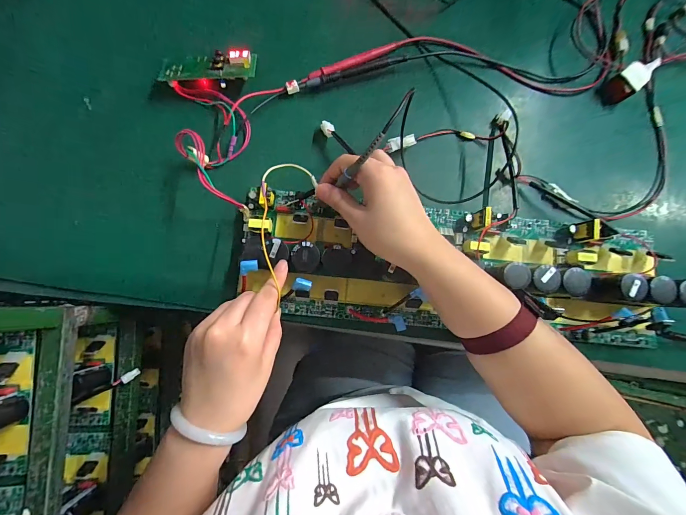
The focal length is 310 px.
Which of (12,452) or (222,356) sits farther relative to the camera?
(12,452)

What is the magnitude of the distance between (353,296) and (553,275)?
205 mm

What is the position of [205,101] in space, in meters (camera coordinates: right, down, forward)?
(-0.164, -0.186, 0.374)

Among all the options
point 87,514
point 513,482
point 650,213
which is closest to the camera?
point 513,482

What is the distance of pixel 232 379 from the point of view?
247 mm

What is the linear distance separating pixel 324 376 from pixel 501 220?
1.167 ft

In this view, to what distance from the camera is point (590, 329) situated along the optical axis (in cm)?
35.9

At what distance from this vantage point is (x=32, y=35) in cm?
37.5

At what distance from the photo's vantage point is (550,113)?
0.394 metres

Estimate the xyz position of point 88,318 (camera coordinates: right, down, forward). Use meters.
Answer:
(-0.276, 0.067, 0.340)

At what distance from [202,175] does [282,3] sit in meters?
0.267

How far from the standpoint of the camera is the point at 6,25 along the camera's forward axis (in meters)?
0.374

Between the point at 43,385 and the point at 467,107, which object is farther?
the point at 467,107

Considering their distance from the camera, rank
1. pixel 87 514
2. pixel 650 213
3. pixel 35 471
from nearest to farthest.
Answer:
pixel 35 471
pixel 650 213
pixel 87 514

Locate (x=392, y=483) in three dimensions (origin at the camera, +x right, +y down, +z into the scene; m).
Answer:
(0.038, 0.170, 0.237)

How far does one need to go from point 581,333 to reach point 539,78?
0.316 m

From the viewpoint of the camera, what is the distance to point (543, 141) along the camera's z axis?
0.388 m

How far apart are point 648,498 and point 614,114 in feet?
1.300

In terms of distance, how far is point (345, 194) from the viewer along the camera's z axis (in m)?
0.295

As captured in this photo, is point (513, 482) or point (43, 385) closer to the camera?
point (513, 482)

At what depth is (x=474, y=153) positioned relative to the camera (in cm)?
38.3

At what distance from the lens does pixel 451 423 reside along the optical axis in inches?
10.55

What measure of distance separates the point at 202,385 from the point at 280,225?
183 millimetres
